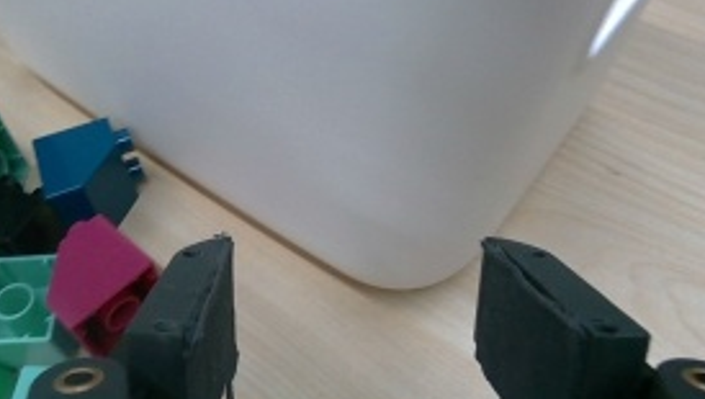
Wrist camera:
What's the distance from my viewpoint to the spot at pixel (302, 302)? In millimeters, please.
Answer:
About 196mm.
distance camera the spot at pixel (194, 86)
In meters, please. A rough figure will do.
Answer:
The spot at pixel (194, 86) sits about 0.17m away.
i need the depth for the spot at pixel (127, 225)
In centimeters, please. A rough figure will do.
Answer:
It's 21cm away.
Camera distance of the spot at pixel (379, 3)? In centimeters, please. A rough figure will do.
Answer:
About 11cm from the camera.
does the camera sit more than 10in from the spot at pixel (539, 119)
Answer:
No
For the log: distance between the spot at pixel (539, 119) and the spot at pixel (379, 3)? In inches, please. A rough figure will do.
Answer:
About 2in.
